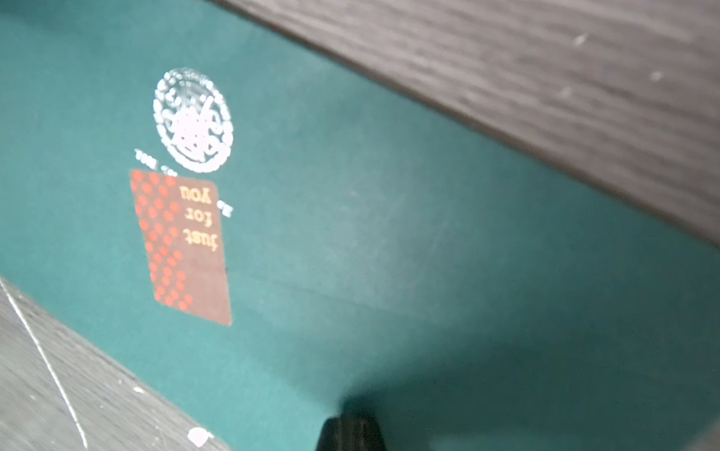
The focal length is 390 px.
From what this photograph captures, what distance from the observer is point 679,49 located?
0.050 m

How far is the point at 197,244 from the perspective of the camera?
0.093 m

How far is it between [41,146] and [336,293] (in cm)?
8.6

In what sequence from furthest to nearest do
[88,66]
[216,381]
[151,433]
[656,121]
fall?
[151,433] > [216,381] > [88,66] > [656,121]

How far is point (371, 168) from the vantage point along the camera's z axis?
0.229 ft

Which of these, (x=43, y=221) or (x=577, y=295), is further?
(x=43, y=221)

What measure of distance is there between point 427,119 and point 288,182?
0.030 metres

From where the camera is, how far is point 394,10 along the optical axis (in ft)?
0.200

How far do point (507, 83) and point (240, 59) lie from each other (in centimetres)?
4.7

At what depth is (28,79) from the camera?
0.310 feet

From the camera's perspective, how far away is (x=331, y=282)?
3.25 inches

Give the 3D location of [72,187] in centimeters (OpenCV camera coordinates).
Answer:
(-7.5, -0.9, 10.3)

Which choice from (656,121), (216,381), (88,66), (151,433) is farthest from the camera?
(151,433)

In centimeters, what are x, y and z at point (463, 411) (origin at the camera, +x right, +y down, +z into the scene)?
(2.2, 3.6, 8.2)

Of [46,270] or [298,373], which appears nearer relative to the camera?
[298,373]

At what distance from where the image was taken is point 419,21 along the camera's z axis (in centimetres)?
6.0

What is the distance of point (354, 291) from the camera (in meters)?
0.081

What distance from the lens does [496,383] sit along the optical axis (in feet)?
0.252

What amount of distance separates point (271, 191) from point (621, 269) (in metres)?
0.063

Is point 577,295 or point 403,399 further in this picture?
point 403,399

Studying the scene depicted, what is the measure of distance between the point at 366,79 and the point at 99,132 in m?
0.068

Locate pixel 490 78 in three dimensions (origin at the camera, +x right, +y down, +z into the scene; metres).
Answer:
(0.020, -0.021, 0.059)

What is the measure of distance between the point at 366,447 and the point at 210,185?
0.061 metres
